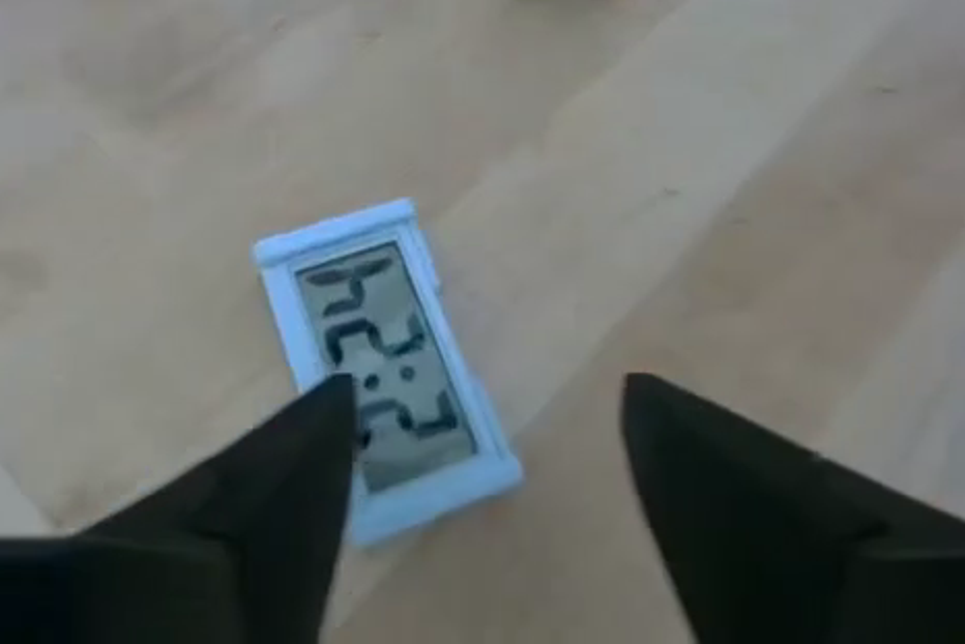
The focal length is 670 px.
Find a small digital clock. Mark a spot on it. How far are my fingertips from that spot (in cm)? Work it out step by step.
Where the fingertips would meet: pixel (486, 395), depth ~ 11.0 cm
Small digital clock: pixel (382, 373), depth ~ 13.0 cm
Forward = object depth - fingertip depth = 13.0 - 11.0 = 2.0 cm
Right of the fingertips ~ -1.8 cm
Down from the fingertips ~ -0.1 cm
Distance = sqrt(forward**2 + right**2 + down**2) = sqrt(2.0**2 + (-1.8)**2 + (-0.1)**2) = 2.7 cm
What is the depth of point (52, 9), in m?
0.166
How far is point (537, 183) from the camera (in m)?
0.161
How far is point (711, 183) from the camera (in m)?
0.166
